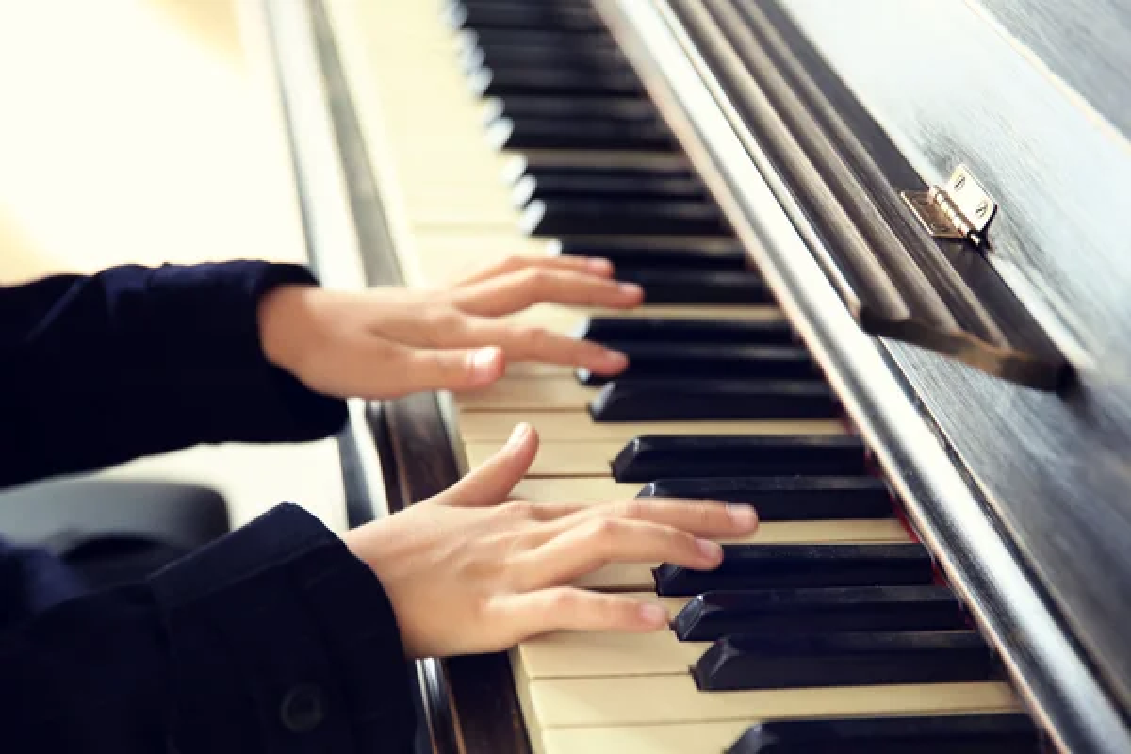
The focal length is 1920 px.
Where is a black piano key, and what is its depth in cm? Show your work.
Position in the image: (843, 658)
Edges: (692, 670), (990, 655)
Apparent span = √((990 - 692)² + (670 - 655)²) = 298 px
Real span ≈ 9.0 cm
Distance = focal length · real span / apparent span = 1920 · 9.0 / 298 = 58.0 cm
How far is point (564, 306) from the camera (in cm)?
75.0
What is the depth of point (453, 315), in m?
0.729
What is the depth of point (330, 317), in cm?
72.5
